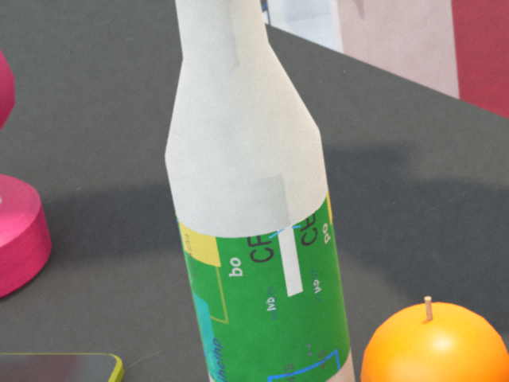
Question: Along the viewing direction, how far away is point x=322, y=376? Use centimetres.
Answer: 55.8 cm

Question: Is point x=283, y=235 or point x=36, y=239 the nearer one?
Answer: point x=283, y=235

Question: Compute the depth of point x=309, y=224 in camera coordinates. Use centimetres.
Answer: 52.8 cm

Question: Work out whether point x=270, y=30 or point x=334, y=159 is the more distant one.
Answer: point x=270, y=30

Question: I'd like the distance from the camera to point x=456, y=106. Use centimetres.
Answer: 84.8 cm

